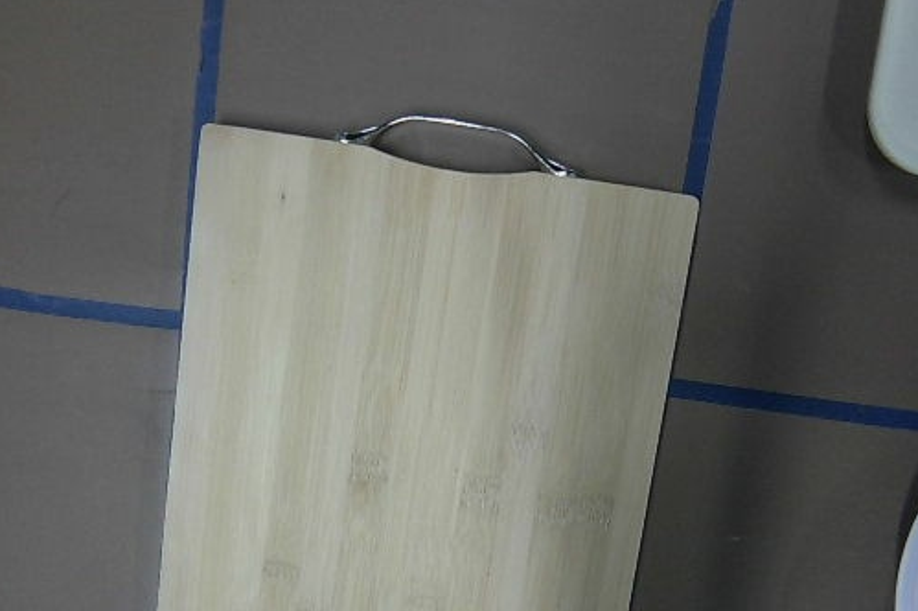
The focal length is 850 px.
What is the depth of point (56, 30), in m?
0.41
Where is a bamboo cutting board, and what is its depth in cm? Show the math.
Location: (427, 352)
Edges: (173, 439), (644, 511)
Span in the image = √((644 − 173)² + (511 − 439)²) = 476 px
Physical span ≈ 24.0 cm
Distance from the camera = focal length × physical span ÷ span in the image = 850 × 24.0 ÷ 476 = 42.9 cm
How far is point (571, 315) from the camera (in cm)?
41.3
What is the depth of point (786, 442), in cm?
42.8
